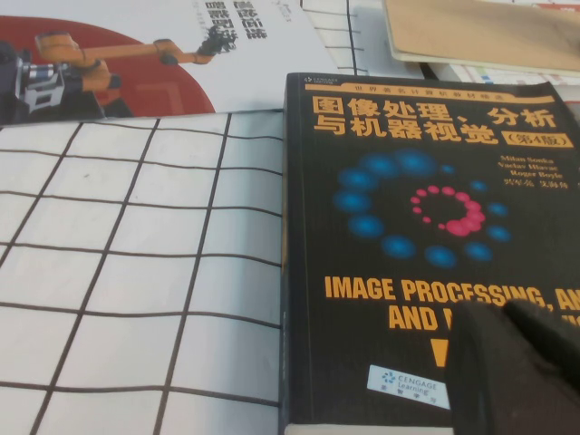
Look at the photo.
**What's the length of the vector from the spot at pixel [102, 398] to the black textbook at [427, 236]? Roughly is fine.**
Roughly 17 cm in a straight line.

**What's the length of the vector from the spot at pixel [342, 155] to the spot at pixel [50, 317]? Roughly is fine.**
Roughly 18 cm in a straight line.

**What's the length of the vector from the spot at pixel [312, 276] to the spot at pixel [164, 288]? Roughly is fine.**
Roughly 8 cm in a straight line.

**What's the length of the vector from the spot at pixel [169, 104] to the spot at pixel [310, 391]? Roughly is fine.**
Roughly 27 cm in a straight line.

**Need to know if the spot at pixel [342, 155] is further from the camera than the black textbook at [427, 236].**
yes

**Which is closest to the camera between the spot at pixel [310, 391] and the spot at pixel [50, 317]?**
The spot at pixel [310, 391] is the nearer one.

